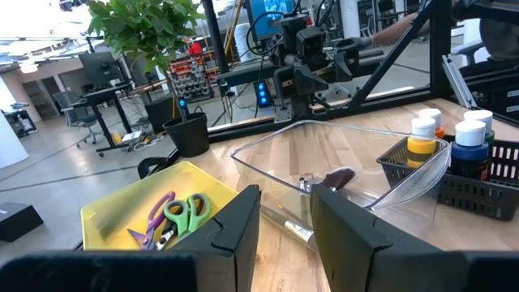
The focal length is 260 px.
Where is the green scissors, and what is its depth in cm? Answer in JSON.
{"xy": [190, 214], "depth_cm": 42.0}
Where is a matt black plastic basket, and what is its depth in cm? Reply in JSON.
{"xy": [485, 198], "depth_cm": 28.0}
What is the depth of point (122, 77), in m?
4.59
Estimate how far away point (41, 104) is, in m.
5.42
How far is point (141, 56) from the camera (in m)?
0.58
